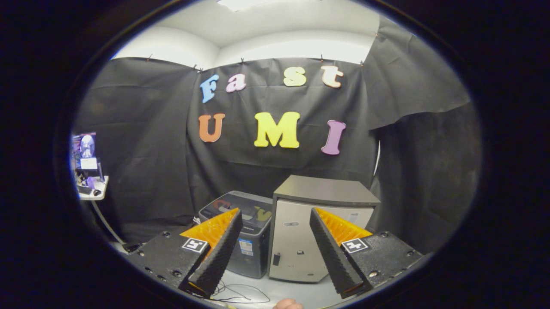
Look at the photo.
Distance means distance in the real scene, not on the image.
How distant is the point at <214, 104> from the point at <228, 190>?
990 mm

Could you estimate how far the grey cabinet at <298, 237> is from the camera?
443 mm

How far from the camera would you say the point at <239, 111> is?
1132 mm

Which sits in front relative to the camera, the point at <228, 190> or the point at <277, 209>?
the point at <277, 209>

